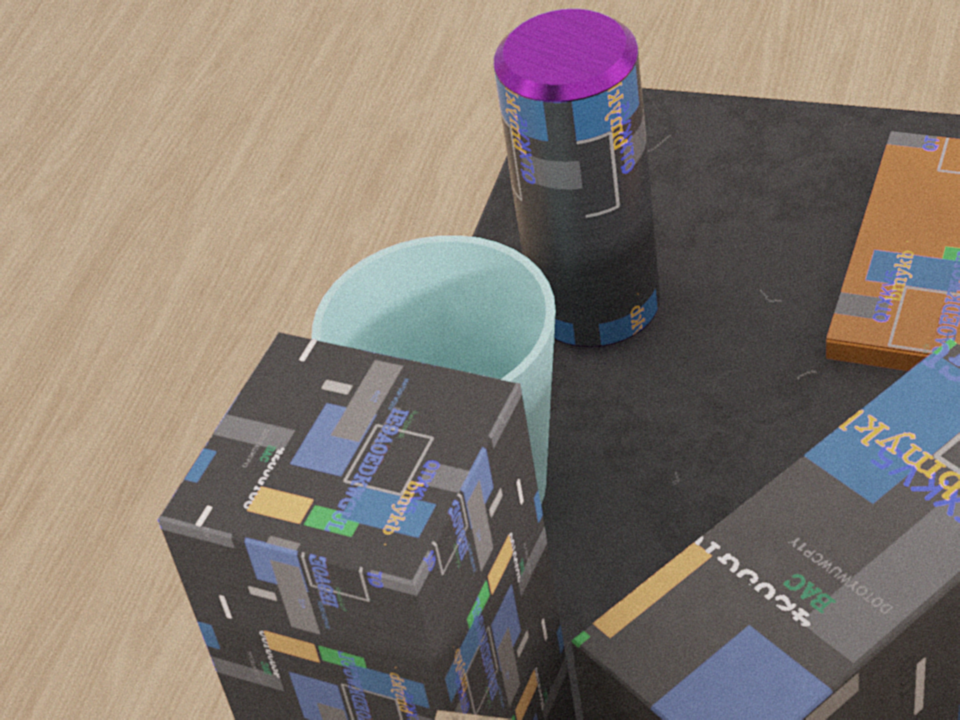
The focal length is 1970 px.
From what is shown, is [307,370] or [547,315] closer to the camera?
[307,370]

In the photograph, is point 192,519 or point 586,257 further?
point 586,257

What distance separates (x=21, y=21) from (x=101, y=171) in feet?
1.159

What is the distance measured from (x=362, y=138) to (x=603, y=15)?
1.571m

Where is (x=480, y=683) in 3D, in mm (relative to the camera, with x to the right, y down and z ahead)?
(0, 88, 537)

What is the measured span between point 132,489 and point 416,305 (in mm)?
1265

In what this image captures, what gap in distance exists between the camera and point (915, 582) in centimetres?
56.8

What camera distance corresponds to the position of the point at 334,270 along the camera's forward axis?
83.78 inches

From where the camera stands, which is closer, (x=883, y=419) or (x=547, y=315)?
(x=883, y=419)

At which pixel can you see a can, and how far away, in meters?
[581, 170], 0.722 meters

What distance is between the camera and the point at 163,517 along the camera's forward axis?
502 millimetres

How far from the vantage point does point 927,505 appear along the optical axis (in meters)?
0.587

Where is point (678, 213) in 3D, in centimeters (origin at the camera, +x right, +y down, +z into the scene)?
(8.5, -6.3, 84.3)

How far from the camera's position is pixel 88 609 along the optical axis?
1.844 meters

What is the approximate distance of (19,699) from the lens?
5.846ft

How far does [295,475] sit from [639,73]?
10.70 inches

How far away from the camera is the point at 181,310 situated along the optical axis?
83.27 inches

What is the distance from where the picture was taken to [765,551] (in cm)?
58.3
